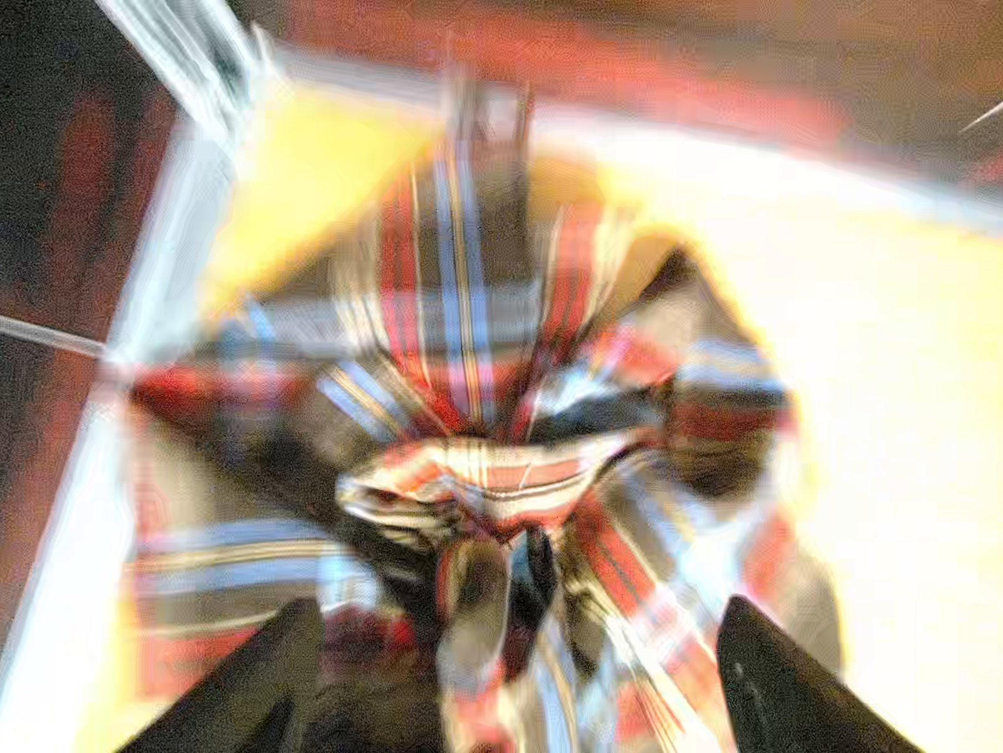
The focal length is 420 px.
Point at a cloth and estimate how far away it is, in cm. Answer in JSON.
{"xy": [502, 474], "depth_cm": 17.7}
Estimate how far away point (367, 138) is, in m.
0.258
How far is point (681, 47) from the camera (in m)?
0.195
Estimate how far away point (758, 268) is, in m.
0.251
